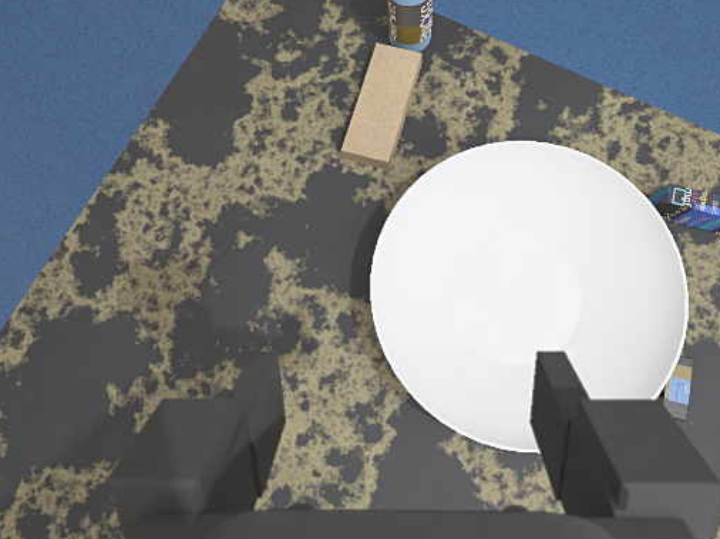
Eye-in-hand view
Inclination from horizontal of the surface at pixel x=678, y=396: 0°
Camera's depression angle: 78°
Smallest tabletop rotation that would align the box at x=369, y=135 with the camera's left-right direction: 73°
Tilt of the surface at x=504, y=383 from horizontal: 36°
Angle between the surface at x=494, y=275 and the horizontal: 0°
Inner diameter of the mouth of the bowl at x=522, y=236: 24.2 cm
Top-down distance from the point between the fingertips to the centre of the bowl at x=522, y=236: 11.1 cm
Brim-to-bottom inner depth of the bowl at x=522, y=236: 5.8 cm
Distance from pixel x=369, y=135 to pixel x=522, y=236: 17.2 cm
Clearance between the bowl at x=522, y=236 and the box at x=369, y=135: 5.7 cm
